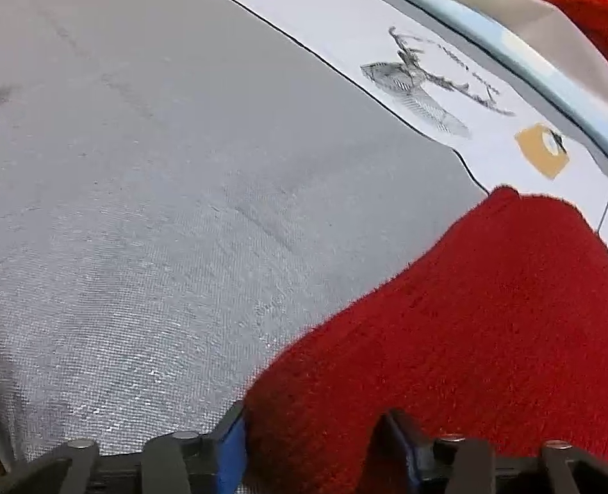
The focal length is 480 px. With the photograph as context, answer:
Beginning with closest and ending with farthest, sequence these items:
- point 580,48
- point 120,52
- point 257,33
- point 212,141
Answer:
point 212,141
point 120,52
point 257,33
point 580,48

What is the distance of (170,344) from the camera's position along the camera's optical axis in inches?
7.43

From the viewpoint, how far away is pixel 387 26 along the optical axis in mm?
586

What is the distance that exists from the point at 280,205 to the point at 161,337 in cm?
11.0

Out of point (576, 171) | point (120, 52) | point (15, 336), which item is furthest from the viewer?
point (576, 171)

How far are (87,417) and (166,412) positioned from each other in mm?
31

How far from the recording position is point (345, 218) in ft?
0.921

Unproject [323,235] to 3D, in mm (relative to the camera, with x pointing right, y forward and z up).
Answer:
(11, 265, 6)

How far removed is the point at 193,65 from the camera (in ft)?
1.165

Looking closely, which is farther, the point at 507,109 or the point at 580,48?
the point at 580,48

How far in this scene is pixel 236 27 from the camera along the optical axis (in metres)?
0.433

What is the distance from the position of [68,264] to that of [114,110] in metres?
0.131

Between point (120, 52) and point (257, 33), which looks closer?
point (120, 52)

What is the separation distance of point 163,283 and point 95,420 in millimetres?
71

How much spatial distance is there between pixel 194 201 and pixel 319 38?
12.02 inches

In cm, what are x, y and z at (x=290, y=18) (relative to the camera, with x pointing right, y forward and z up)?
(-1.6, 48.9, 25.4)

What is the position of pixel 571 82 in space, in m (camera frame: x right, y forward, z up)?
(0.470, 0.728, 0.308)

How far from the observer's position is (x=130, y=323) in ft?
0.620

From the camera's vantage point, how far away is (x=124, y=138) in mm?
269

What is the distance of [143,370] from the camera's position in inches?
6.96

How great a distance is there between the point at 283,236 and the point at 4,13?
35.0 cm

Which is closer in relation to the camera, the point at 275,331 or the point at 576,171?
the point at 275,331

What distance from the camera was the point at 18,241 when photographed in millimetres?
197
